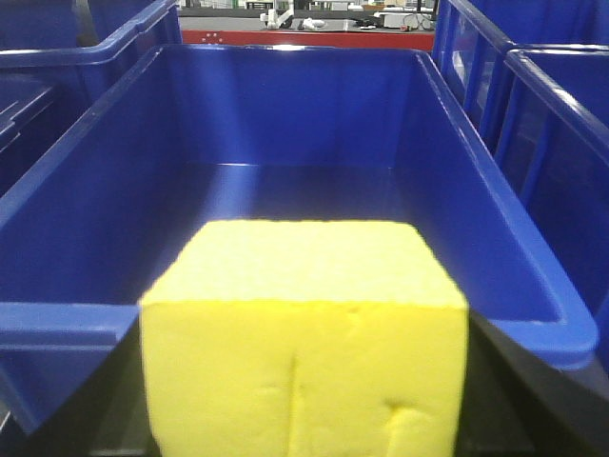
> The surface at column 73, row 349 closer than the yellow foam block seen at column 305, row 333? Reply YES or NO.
NO
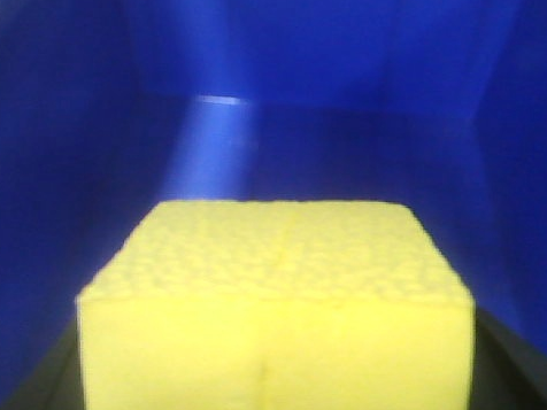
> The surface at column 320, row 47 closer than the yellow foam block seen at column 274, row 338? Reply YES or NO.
NO
